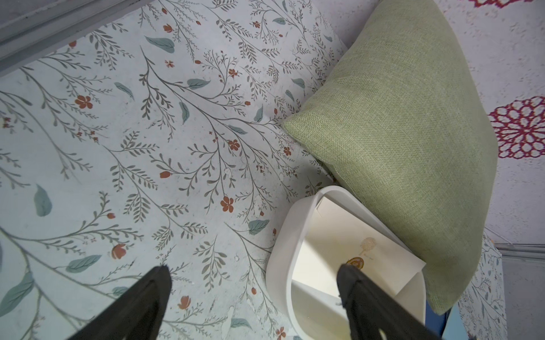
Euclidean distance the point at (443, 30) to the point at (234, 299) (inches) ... 18.1
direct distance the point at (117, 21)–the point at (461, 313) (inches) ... 31.4
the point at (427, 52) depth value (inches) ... 10.1
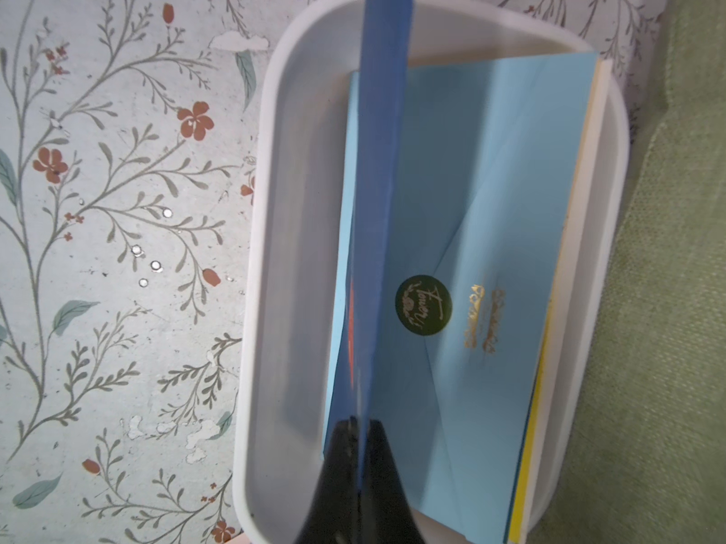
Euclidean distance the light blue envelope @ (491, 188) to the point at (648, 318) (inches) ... 3.5
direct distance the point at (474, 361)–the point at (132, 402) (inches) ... 7.9
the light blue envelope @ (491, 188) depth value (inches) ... 5.4
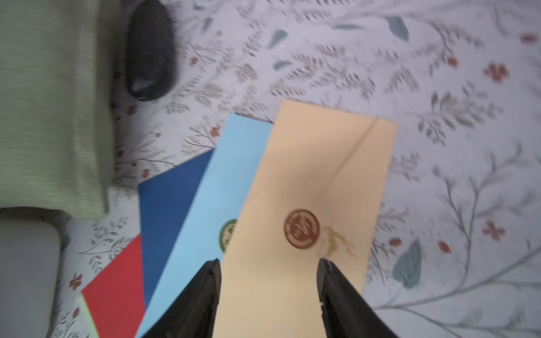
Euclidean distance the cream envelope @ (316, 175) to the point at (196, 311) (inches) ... 5.4
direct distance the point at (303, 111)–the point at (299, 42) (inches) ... 3.5
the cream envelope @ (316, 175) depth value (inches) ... 6.9
